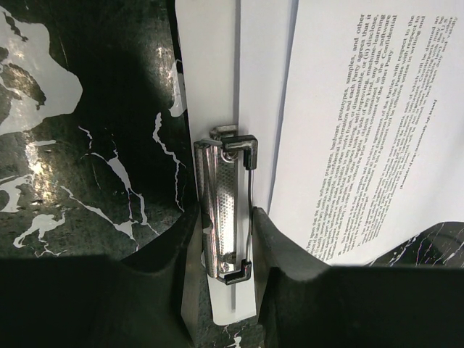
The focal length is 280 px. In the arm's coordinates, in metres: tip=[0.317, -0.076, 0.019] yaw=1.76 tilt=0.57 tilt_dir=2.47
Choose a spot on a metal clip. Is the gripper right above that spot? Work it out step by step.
Metal clip: pixel (216, 154)
Spot straight below the gripper: (229, 213)
Error right in the picture ≈ -0.008 m
Error up in the picture ≈ 0.036 m
Picture right, in the arm's axes = (cos(yaw), sin(yaw)) = (cos(1.76), sin(1.76)) = (-0.188, 0.982)
Picture up, in the arm's axes = (-sin(yaw), cos(yaw)) = (-0.982, -0.188)
Move = error right × picture right + error up × picture up = -0.008 × (-0.188, 0.982) + 0.036 × (-0.982, -0.188) = (-0.034, -0.015) m
New position = tip + move = (0.317, -0.076) + (-0.034, -0.015) = (0.283, -0.091) m
Distance to move = √((-0.034)² + (-0.015)²) = 0.037 m
Lined up (within 0.02 m)? 0.037 ≥ 0.02, so no
